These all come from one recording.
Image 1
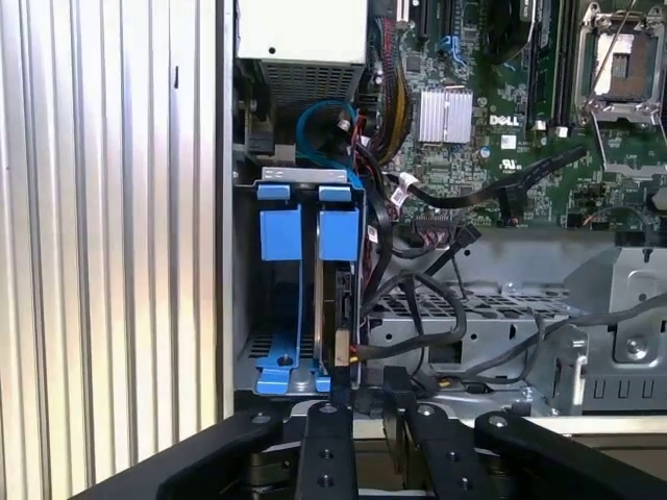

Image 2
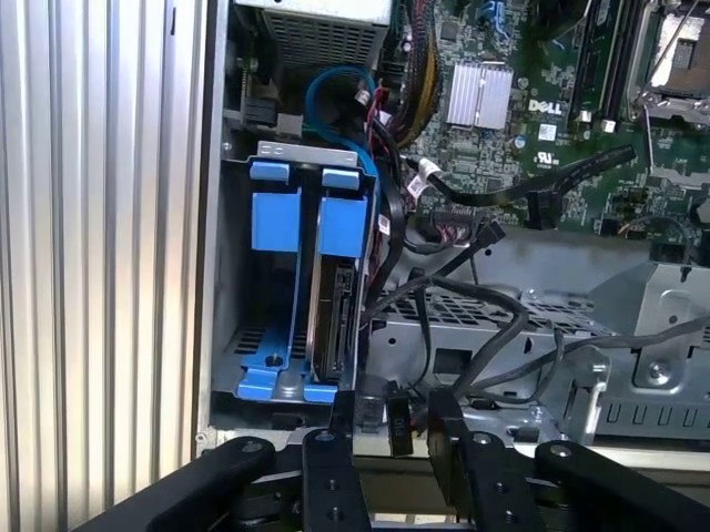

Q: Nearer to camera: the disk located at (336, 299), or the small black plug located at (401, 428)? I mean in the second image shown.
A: small black plug
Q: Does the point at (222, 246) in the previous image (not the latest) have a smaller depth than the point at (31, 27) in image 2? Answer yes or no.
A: yes
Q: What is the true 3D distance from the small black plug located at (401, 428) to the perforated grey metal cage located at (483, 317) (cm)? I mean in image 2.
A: 15.9
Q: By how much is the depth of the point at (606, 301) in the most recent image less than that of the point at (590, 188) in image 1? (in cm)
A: 4.8
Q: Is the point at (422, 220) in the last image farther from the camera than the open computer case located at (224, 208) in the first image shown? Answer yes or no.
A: yes
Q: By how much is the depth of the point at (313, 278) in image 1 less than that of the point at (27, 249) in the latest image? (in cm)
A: 8.7
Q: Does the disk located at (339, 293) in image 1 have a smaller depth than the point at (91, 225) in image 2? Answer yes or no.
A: yes
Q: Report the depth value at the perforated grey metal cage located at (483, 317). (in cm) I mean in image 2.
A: 30.5
